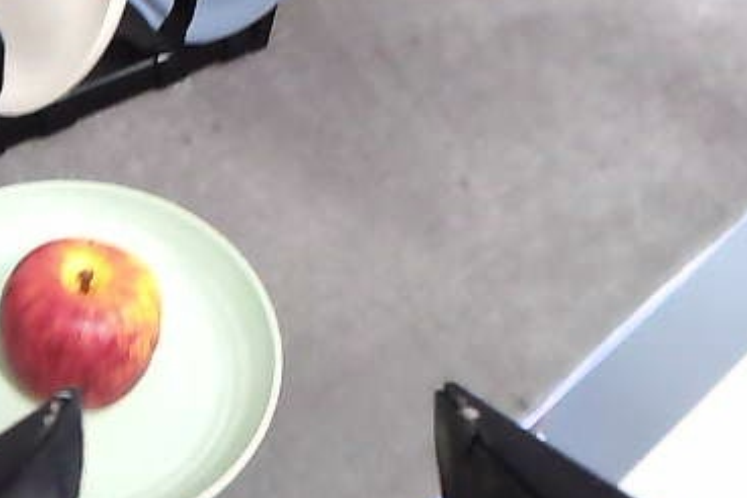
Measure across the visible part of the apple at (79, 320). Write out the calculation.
Real size: about 7.1 cm
Opposite edges: (0, 300), (157, 341)
Size in pixels = sqrt((157 - 0)^2 + (341 - 300)^2) = 162 px
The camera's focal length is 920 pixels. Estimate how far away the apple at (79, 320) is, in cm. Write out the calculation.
Distance = focal length * real size / size in pixels = 920 * 7.1 / 162 = 40.3 cm
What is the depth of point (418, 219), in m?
0.561
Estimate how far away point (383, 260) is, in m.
0.535
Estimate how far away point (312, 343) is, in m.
0.486
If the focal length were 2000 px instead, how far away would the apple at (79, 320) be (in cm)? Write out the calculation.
Distance = focal length * real size / size in pixels = 2000 * 7.1 / 162 = 87.7 cm
